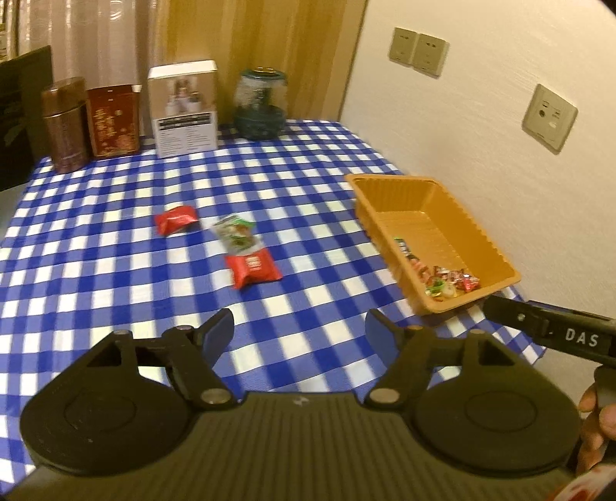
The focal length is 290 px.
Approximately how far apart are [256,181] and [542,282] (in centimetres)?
55.9

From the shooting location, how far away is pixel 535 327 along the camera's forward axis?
12.9cm

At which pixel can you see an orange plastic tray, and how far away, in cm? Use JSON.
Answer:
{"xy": [454, 208], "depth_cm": 46.9}

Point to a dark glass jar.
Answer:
[260,104]

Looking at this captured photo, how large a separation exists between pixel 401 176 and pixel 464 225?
0.145 m

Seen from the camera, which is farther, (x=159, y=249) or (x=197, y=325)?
(x=159, y=249)

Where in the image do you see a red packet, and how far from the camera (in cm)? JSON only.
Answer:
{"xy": [176, 219], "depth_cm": 39.6}

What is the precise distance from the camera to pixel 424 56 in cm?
48.4

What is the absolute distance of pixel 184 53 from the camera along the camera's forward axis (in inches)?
20.25

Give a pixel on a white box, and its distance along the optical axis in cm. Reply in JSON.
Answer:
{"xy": [184, 108], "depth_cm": 49.4}

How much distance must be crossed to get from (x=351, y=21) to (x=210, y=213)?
0.644m

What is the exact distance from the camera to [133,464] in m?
0.034

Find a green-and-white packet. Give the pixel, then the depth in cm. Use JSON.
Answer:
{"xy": [235, 233], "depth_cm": 36.9}

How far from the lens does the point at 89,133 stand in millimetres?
469

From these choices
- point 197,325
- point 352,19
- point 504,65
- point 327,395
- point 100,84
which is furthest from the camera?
point 100,84

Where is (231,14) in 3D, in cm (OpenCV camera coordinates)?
(-15.6, -52.4, 48.9)

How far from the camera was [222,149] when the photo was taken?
0.596 m

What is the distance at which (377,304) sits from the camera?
36.1 centimetres

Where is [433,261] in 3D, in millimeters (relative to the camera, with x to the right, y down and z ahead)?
(221, 29, 439)

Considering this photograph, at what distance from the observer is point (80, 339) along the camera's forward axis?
25.0 cm

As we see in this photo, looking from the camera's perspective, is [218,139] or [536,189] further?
[218,139]

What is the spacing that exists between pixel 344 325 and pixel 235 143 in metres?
0.483

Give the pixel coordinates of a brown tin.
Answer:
(64,123)
